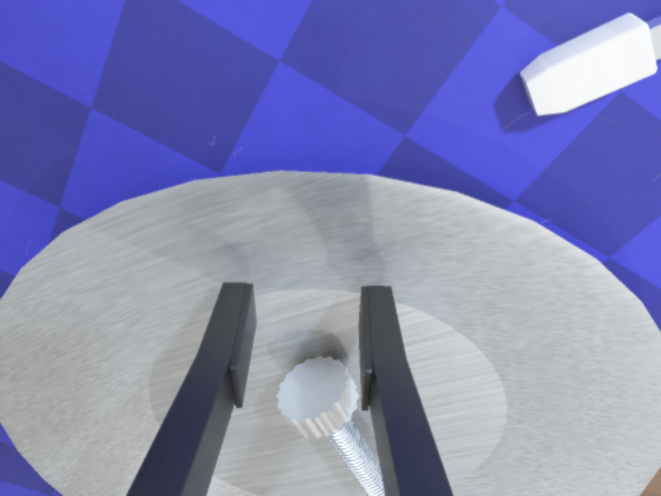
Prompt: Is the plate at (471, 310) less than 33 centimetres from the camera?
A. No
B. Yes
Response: B

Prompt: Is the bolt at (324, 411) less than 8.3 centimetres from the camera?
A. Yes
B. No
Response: B

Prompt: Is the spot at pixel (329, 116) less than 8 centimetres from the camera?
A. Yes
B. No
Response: B

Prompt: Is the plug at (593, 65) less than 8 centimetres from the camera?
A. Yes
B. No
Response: B

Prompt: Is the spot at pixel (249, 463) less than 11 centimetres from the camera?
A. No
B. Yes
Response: A

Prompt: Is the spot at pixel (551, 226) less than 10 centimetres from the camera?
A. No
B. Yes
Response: A

